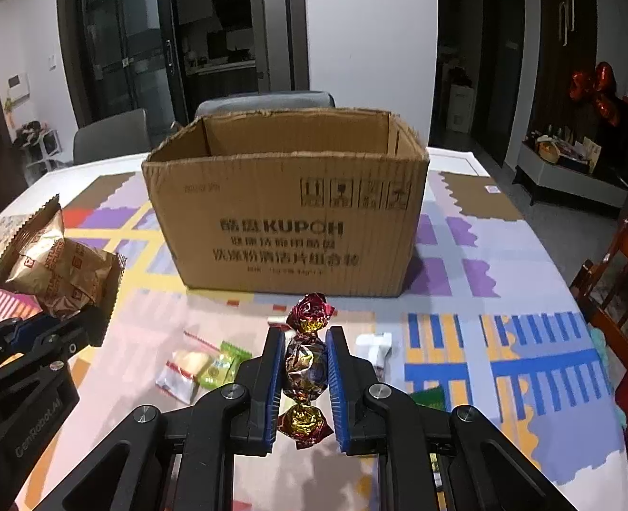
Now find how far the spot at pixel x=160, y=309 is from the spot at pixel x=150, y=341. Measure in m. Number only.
0.042
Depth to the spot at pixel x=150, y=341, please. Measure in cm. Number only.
25.6
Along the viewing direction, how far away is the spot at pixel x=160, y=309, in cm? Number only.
28.8
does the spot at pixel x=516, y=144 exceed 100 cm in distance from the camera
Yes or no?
yes
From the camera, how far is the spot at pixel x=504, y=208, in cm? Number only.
42.5
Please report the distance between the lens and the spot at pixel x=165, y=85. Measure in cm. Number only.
134.9
